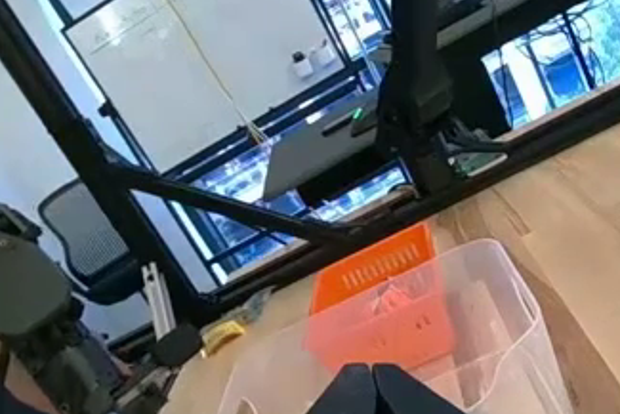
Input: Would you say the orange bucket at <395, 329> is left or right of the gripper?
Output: Going by the photo, right.
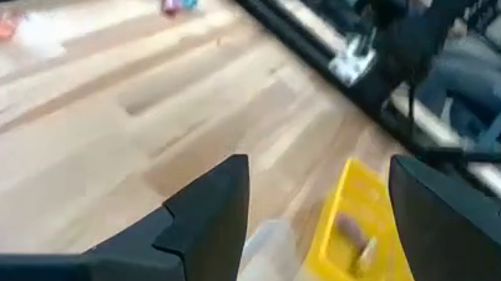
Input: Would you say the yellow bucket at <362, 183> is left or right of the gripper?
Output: Going by the photo, right.
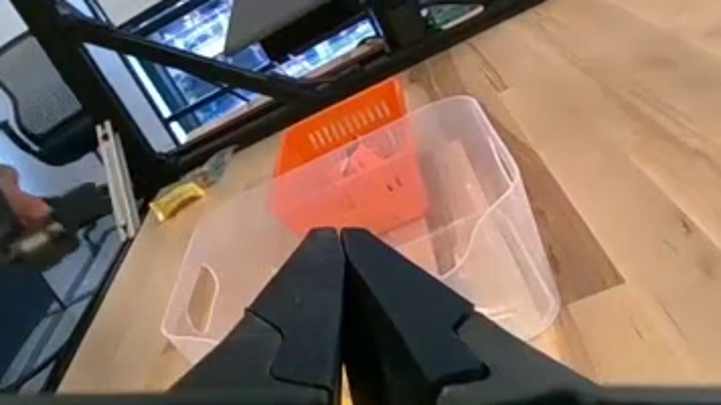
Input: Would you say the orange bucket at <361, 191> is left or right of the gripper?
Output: Going by the photo, right.
